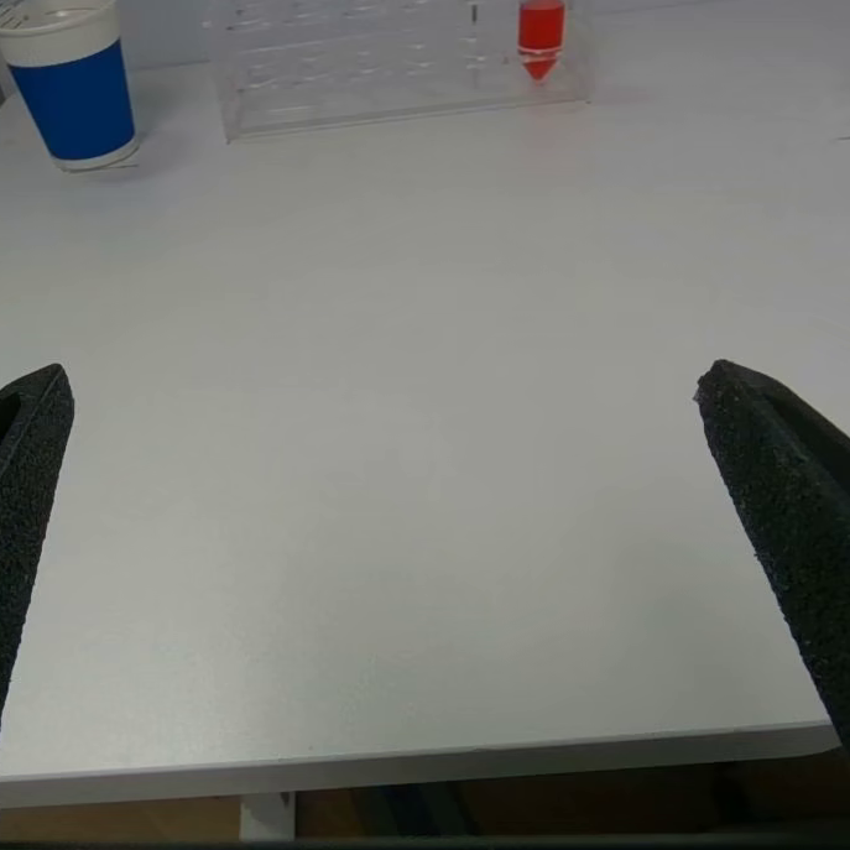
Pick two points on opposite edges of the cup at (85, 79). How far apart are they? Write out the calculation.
Real span ≈ 6.6 cm
Endpoints: (19, 89), (124, 74)
Span in the image = √((124 − 19)² + (89 − 74)²) = 106 px
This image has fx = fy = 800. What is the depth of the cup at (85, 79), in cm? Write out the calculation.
Distance from the camera = focal length × real span / span in the image = 800 × 6.6 / 106 = 49.8 cm
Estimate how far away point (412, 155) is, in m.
0.486
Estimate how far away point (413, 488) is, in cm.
28.3
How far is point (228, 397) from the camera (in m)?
0.335
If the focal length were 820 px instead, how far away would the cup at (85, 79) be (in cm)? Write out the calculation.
Distance from the camera = focal length × real span / span in the image = 820 × 6.6 / 106 = 51.1 cm
